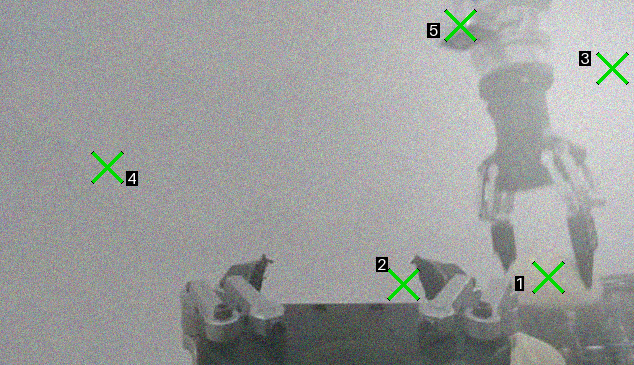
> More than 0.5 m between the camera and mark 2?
yep
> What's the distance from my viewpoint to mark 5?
0.330 m
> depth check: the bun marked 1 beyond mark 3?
nope
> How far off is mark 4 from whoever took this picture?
0.649 m
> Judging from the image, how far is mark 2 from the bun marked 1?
0.381 m
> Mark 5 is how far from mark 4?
0.579 m
